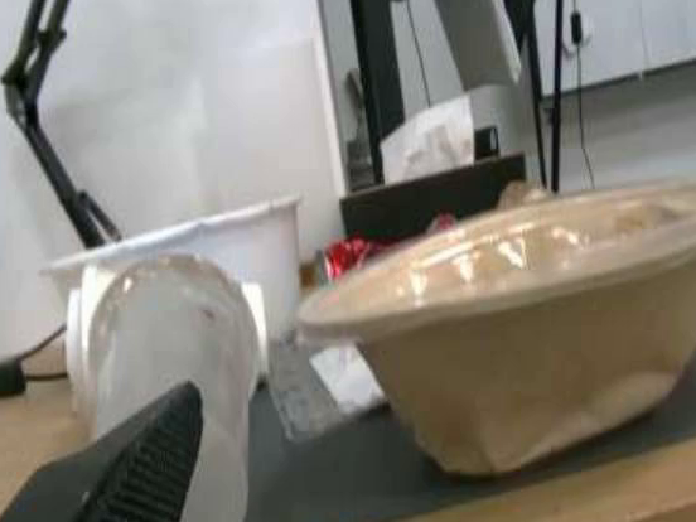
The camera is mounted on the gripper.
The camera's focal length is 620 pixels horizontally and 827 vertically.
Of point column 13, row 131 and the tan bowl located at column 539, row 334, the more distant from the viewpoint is point column 13, row 131.
